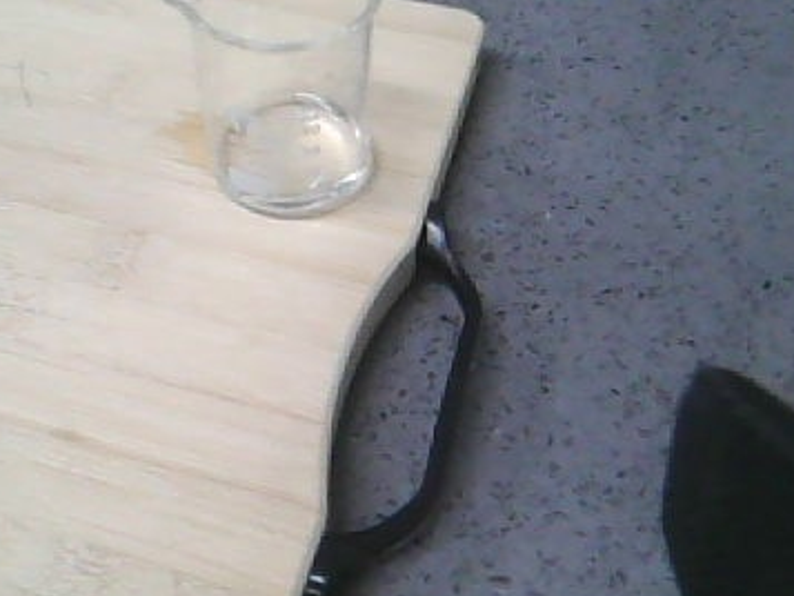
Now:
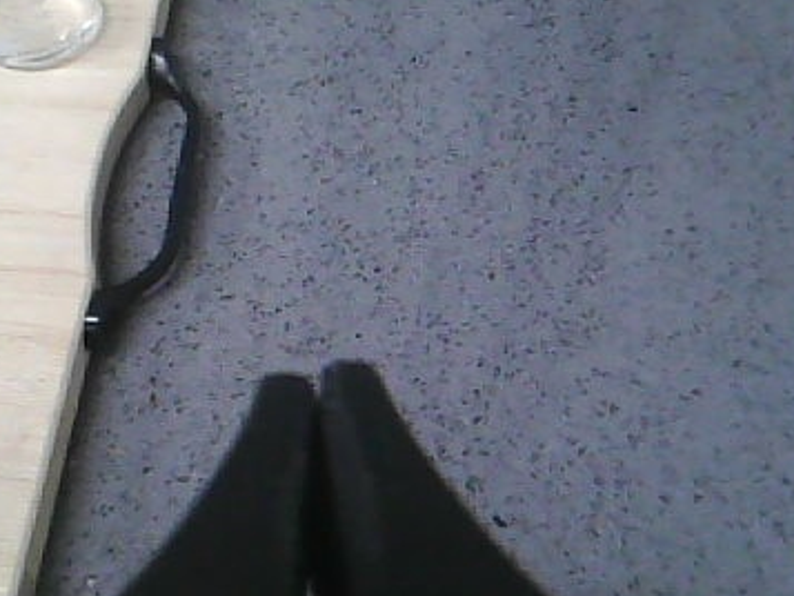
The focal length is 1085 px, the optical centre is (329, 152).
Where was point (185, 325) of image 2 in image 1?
out of view
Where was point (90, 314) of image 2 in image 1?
[315, 571]
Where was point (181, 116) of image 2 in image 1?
[452, 308]
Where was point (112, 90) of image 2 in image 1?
[374, 258]
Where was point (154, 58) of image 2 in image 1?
[429, 228]
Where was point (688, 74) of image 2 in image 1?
out of view
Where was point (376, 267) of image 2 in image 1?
hidden
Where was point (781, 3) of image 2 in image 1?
out of view
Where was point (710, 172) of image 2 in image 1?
out of view
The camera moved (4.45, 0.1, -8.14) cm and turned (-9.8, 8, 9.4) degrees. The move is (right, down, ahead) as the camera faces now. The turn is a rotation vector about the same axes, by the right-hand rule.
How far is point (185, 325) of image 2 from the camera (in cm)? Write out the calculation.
In image 1: out of view, so can't triangulate
Depth by eye ≈ 32.2 cm
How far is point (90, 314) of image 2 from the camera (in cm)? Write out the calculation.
In image 1: (315, 571)
Lens distortion: small
Corrected for the turn = (315, 571) rotated by (9.8, -8, -9.4) degrees = (218, 381)
Shift in x = 218 - 90 = 128 px
Pixels from centre = 218 - 329 = -111 px
Depth = (focal length * move right - pixels from centre * move ahead) / shift = (1085 * 4.45 - (-111) * (-8.14)) / 128 = (4828.25 - 903.54) / 128 = 3924.71 / 128 = 30.7 cm
